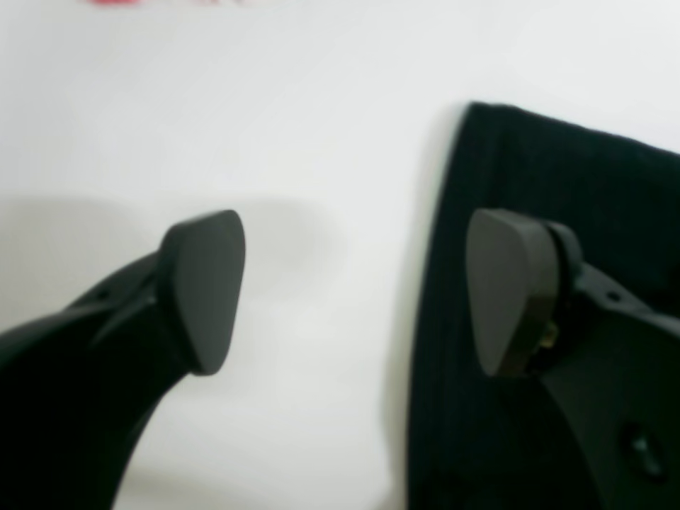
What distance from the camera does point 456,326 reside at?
0.156 metres

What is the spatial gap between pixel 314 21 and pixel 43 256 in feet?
0.541

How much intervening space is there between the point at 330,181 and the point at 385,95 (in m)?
0.042

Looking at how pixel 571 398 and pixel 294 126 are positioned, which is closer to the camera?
pixel 571 398

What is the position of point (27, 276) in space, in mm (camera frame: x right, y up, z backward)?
(-148, -10, -192)

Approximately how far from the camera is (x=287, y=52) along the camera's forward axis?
0.166 meters

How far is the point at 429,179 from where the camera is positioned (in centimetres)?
15.9

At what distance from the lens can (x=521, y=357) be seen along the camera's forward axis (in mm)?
78

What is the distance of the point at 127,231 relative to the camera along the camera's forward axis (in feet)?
0.597

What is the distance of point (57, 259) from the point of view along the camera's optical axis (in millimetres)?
189

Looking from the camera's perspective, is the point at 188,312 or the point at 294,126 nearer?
the point at 188,312

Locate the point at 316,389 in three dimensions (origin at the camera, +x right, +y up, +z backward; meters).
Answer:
(-0.010, -0.059, -0.170)

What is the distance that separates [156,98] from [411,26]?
0.378 feet

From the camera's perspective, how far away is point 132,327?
72mm

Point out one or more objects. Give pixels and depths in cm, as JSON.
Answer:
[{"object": "t-shirt", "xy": [614, 190], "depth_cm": 14.7}]

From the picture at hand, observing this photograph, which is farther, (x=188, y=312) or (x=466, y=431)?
(x=466, y=431)

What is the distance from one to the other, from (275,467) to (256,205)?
11.8 cm

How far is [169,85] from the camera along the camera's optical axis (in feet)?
0.577
